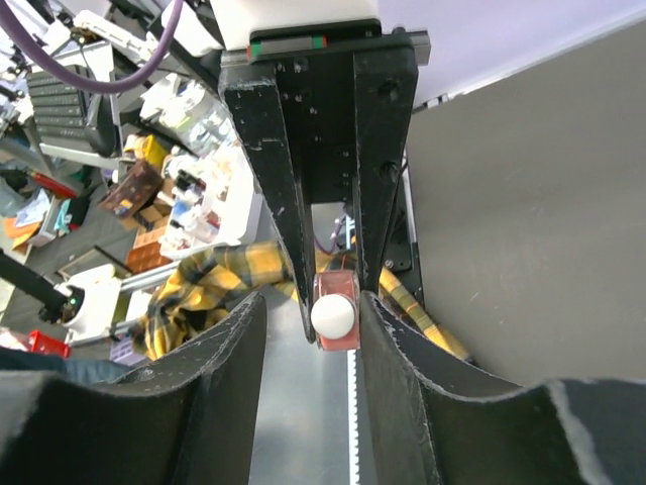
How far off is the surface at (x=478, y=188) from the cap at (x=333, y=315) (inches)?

22.1

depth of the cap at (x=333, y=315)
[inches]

5.8

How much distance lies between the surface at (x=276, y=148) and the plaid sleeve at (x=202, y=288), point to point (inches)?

24.0

